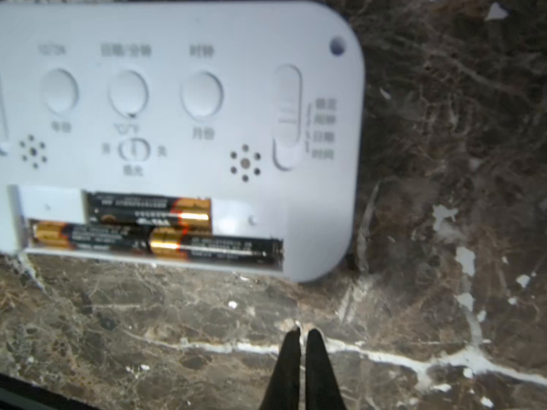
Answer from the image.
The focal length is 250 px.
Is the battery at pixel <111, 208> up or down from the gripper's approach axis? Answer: up
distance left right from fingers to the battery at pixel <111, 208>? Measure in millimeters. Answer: 65 to the left
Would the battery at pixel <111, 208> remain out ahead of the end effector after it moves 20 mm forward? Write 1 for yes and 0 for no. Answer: 0
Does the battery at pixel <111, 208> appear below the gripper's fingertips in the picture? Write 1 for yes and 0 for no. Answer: 0
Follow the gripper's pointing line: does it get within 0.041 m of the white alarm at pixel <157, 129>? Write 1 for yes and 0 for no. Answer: 0
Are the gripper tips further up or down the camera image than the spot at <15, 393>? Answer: up
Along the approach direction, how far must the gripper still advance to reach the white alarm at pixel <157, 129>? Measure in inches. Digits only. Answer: 0.4
